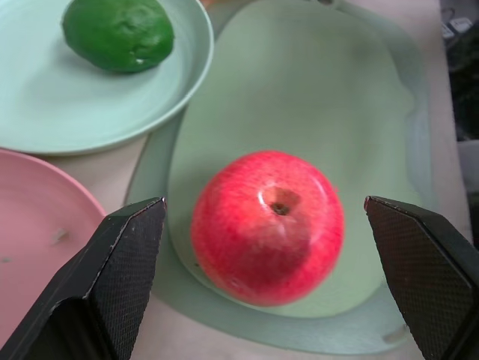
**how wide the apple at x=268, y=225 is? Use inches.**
Approximately 2.8 inches.

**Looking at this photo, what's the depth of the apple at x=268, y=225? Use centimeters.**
Approximately 12.3 centimeters.

